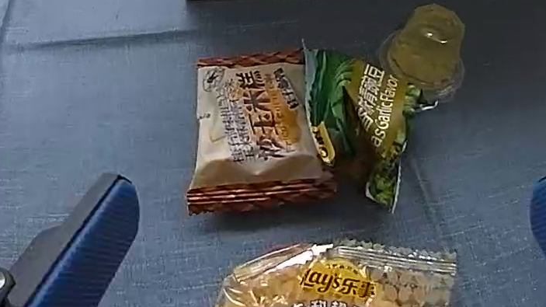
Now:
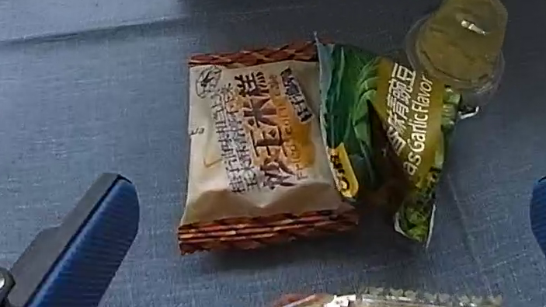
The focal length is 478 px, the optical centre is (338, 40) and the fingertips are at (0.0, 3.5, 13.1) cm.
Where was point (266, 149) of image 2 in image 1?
[261, 129]
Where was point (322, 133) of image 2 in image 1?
[307, 116]
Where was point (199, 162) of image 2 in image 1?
[206, 139]
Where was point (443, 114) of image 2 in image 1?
[405, 103]
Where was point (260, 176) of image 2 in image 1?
[256, 149]
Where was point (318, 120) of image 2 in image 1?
[303, 107]
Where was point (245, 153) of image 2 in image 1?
[244, 131]
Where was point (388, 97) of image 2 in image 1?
[360, 88]
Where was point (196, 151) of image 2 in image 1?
[203, 131]
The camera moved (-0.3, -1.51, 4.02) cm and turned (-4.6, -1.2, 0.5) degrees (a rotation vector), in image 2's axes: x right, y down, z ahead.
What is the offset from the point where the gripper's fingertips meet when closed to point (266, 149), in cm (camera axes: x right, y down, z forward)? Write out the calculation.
Match in image 1: (261, 129)
Lens distortion: small
Corrected for the turn = (261, 129) rotated by (4.6, 1.2, -0.5) degrees = (273, 90)
Shift in y = 90 - 149 = -59 px
Pixels from centre = 90 - 40 = 50 px
Depth = (focal length · move down - pixels from centre · move ahead) / shift = (478 · (-1.51) - 50 · 4.02) / (-59) = (-721.78 - 201) / (-59) = -922.78 / (-59) = 15.6 cm
Right of the camera ≈ -2.4 cm
Down from the camera ≈ 3.7 cm
From the fingertips = (right, down, depth) - fingertips = (-2.4, 3.7, 15.6) - (0.0, 3.5, 13.1) = (-2.4, 0.2, 2.5) cm
Would closing now pinch that exact spot? no
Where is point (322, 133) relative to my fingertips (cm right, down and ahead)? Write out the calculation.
Match in image 1: (307, 116)
Lens distortion: small
Corrected for the turn = (307, 116) rotated by (4.6, 1.2, -0.5) degrees = (318, 77)
Shift in y = 77 - 133 = -56 px
Pixels from centre = 77 - 40 = 37 px
Depth = (focal length · move down - pixels from centre · move ahead) / shift = (478 · (-1.51) - 37 · 4.02) / (-56) = (-721.78 - 148.74) / (-56) = -870.52 / (-56) = 15.5 cm
Right of the camera = (x - centre x) · depth / focal length = (322 - 338) · 15.5 / 478 = -0.5 cm
Down from the camera = (y - centre y) · depth / focal length = (133 - 40) · 15.5 / 478 = 3.0 cm
From the fingertips = (right, down, depth) - fingertips = (-0.5, 3.0, 15.5) - (0.0, 3.5, 13.1) = (-0.5, -0.5, 2.4) cm
Would closing now pinch that exact spot? no
